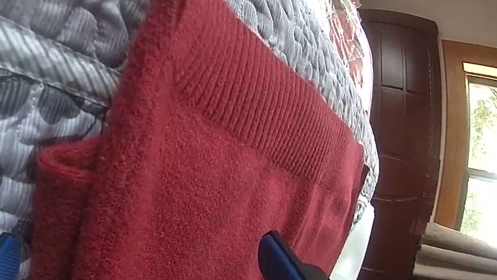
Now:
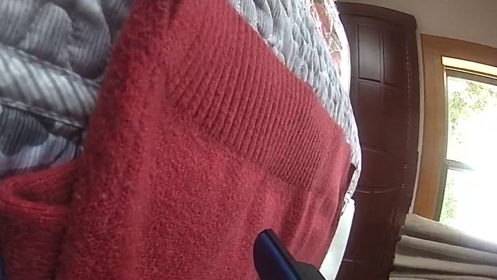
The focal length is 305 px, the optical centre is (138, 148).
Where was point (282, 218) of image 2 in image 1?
[288, 208]
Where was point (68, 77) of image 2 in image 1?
[95, 65]
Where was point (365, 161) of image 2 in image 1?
[386, 168]
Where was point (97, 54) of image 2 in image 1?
[117, 48]
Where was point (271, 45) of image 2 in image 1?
[272, 45]
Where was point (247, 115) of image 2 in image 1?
[247, 104]
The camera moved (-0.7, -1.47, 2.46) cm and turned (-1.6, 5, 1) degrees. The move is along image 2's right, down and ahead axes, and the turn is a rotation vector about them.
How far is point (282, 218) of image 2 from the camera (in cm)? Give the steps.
Match in image 1: (288, 208)
Lens distortion: too large to triangulate
Estimated depth ≈ 22.3 cm
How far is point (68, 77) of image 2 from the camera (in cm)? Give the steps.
Match in image 1: (95, 65)
Lens distortion: small
Corrected for the turn = (95, 65) rotated by (1.6, -5, -1) degrees = (65, 55)
Disparity in y = 55 − 77 = -22 px
Pixels from centre = 55 − 148 = -93 px
Depth = (focal length × move down − pixels from centre × move ahead) / disparity = (305 × (-1.47) − (-93) × 2.46) / (-22) = (-448.35 − (-228.78)) / (-22) = -219.57 / (-22) = 10.0 cm
